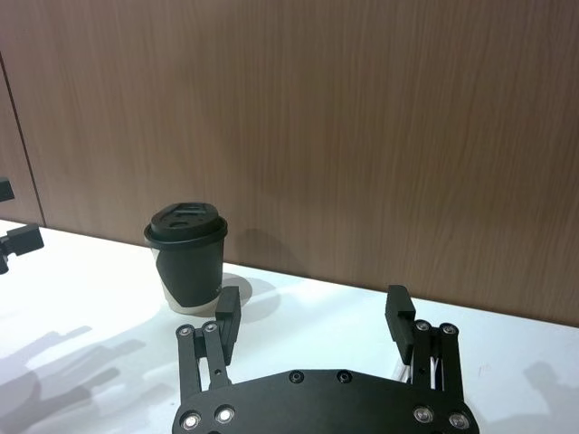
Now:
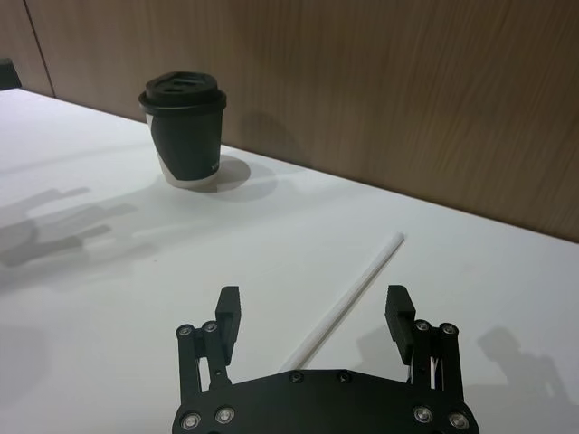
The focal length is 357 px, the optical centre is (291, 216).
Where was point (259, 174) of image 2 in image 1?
[260, 290]
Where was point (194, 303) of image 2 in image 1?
out of view
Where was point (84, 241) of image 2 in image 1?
[92, 391]
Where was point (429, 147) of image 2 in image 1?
[419, 250]
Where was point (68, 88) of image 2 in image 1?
[60, 217]
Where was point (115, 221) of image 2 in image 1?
[123, 361]
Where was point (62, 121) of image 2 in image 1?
[56, 252]
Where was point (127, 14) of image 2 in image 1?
[124, 151]
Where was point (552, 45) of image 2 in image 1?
[508, 162]
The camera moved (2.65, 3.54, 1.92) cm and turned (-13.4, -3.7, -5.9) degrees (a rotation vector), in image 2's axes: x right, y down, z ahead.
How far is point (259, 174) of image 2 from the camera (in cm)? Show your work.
Match in image 1: (260, 290)
Lens distortion: small
With the camera's turn undone = (260, 290) rotated by (13.4, 3.7, 5.9) degrees = (281, 203)
Shift in y = 203 - 174 = 29 px
Pixels from centre = 203 - 216 = -13 px
Depth = (focal length * move down - pixels from centre * move ahead) / shift = (357 * 3.54 - (-13) * 1.92) / 29 = (1263.78 - (-24.96)) / 29 = 1288.74 / 29 = 44.4 cm
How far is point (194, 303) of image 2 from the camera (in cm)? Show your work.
Match in image 1: out of view, so can't triangulate
Depth ~ 27.5 cm
